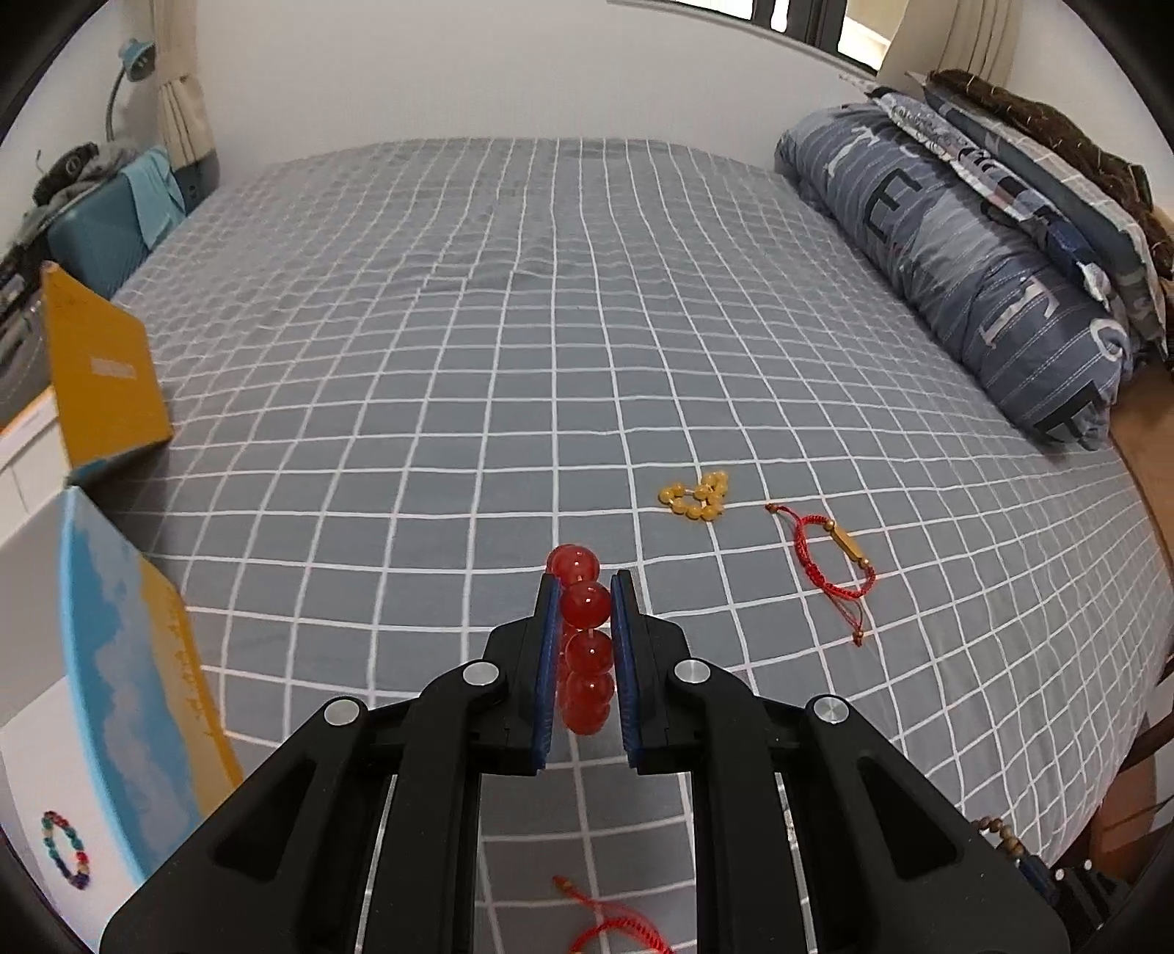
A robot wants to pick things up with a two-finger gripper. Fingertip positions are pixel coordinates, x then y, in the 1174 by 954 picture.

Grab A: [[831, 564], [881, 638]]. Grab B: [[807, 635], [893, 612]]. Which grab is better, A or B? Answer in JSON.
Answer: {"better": "A", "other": "slips"}

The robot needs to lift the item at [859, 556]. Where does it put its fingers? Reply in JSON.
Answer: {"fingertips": [[784, 561], [869, 550]]}

